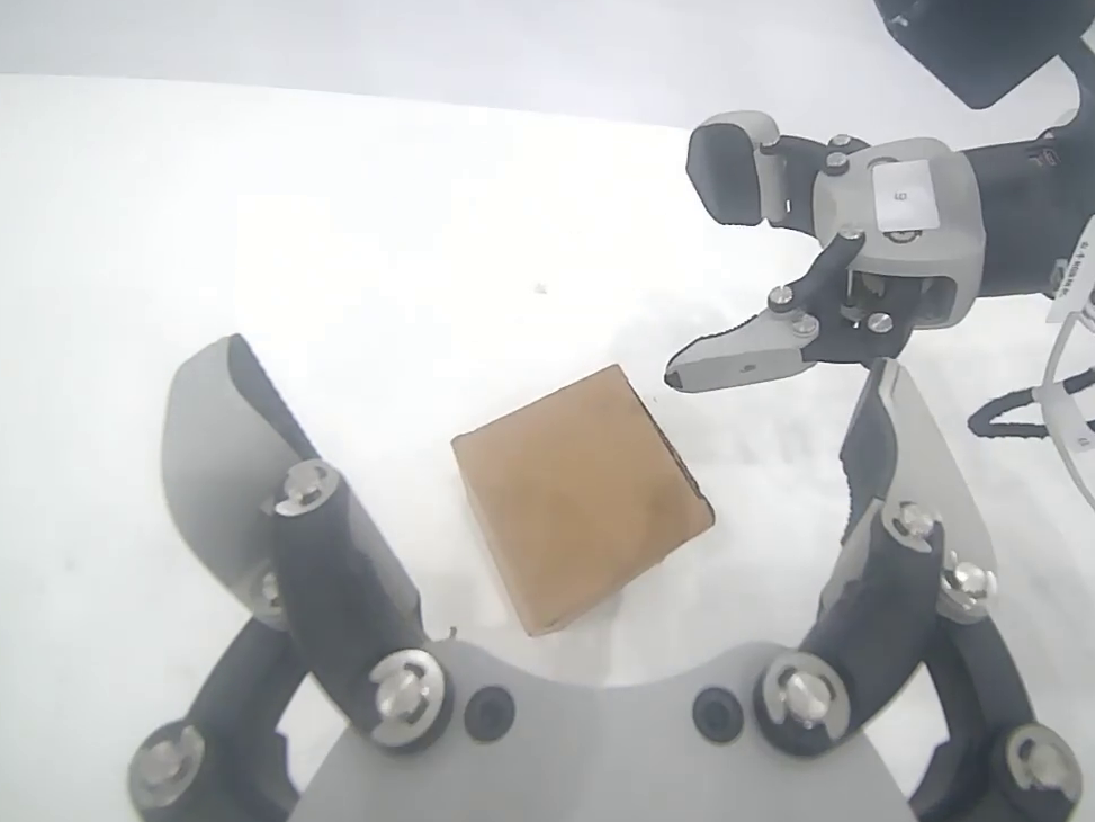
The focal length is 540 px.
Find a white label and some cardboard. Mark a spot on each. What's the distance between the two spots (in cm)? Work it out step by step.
White label: pixel (904, 190), depth ~ 19.5 cm
Cardboard: pixel (579, 491), depth ~ 21.3 cm
Gap in the image plane ~ 16.6 cm
Depth gap = 21.3 - 19.5 = 1.8 cm
Distance = sqrt(gap in the image plane**2 + depth gap**2) = sqrt(16.6**2 + 1.8**2) = 16.7 cm
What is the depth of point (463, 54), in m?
1.58
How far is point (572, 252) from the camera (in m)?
0.38
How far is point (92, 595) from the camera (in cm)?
23.0
